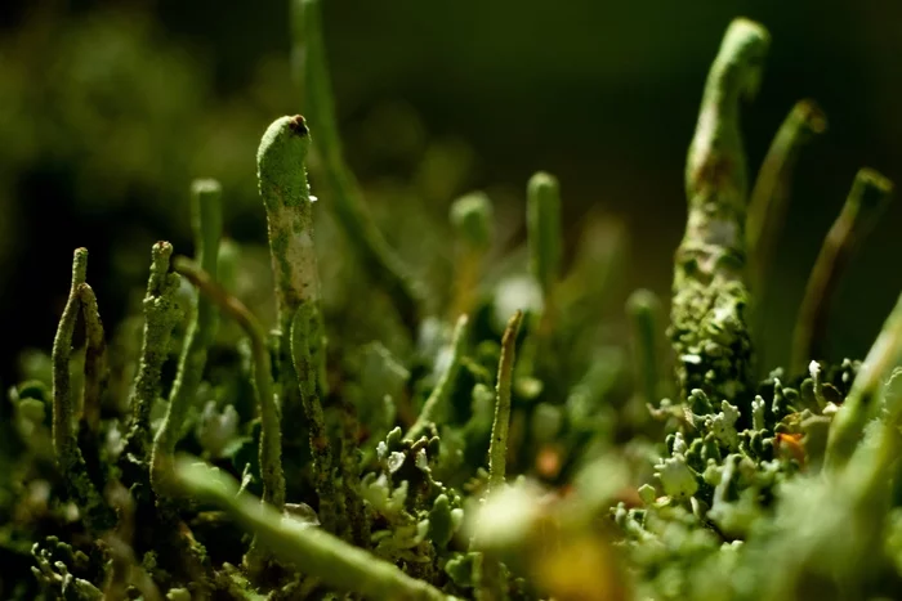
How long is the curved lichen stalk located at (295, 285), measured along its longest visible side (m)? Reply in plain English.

End to end, the curved lichen stalk located at (295, 285) spans about 0.020 metres.

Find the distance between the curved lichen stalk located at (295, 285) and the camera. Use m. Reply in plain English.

The depth at the curved lichen stalk located at (295, 285) is 0.074 metres.

